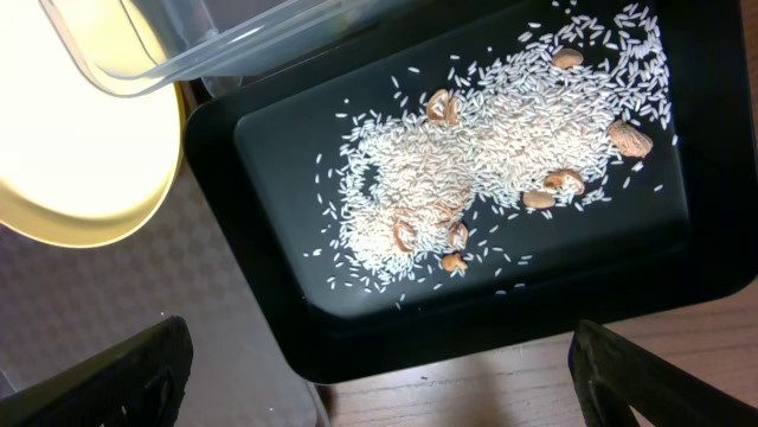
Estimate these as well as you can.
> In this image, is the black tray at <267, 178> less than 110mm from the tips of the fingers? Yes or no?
No.
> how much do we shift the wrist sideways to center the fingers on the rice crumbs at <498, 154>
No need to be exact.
Right 72mm.
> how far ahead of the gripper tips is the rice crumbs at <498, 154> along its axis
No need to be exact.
149mm.
